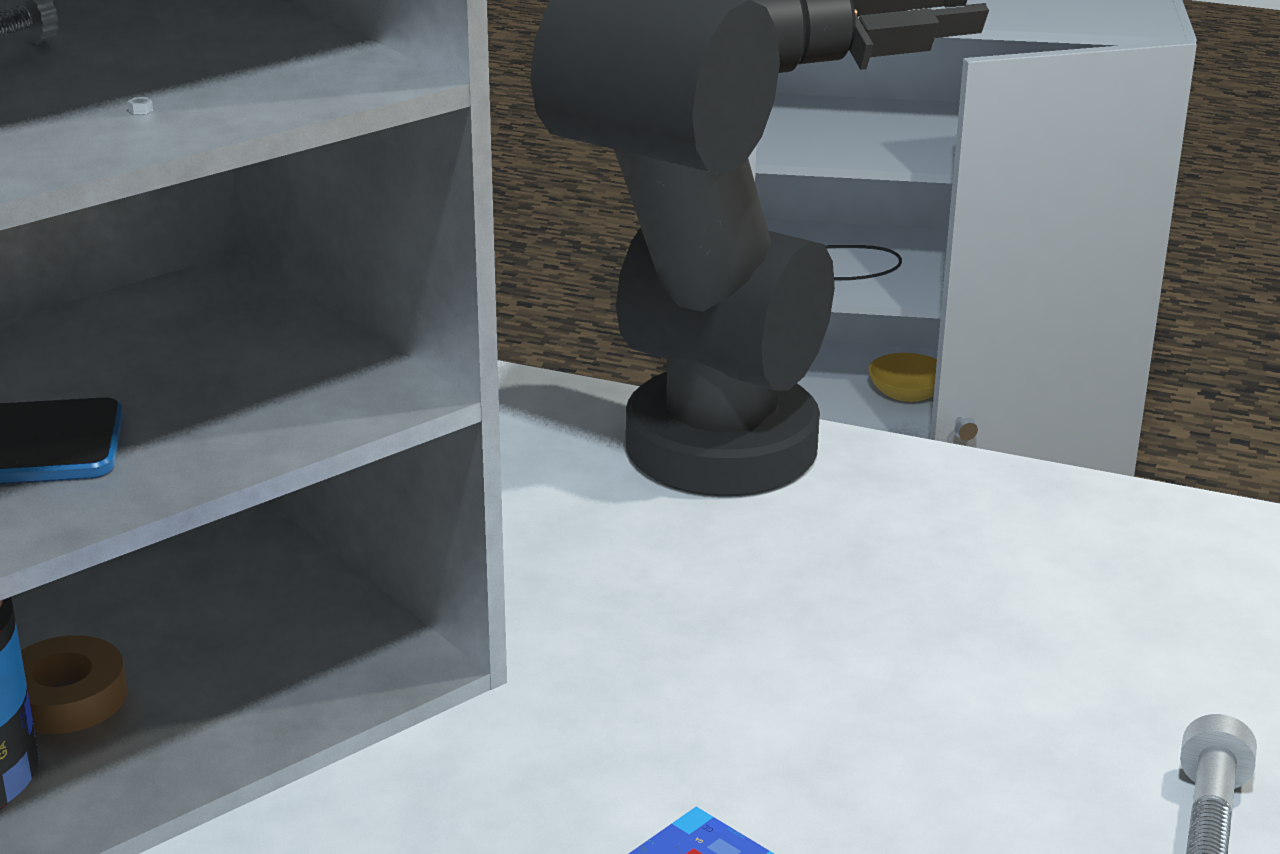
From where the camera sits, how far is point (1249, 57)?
16.224 ft

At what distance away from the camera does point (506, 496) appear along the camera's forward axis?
132.4 centimetres

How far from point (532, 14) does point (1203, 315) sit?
86.06 inches

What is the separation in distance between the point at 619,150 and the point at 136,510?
37.8 centimetres

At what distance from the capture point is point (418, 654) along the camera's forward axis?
114.9cm

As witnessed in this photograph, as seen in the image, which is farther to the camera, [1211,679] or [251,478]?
[1211,679]

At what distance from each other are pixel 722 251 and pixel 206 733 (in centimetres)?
42.1

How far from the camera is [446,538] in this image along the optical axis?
1.124m

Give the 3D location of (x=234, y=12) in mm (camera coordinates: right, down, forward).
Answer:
(-213, -217, 1061)

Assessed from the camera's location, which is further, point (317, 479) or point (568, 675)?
point (568, 675)

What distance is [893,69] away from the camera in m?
2.562

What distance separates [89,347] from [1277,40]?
14.721ft

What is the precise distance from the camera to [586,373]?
11.328 ft

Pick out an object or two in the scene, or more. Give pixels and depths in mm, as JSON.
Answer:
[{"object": "nut", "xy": [140, 105], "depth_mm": 924}]

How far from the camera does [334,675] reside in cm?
113.0

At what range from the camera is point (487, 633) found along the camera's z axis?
3.677 ft

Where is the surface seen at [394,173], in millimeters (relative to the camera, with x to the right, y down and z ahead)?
(-127, -131, 1046)

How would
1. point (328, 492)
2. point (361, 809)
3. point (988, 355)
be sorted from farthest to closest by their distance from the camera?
1. point (988, 355)
2. point (328, 492)
3. point (361, 809)
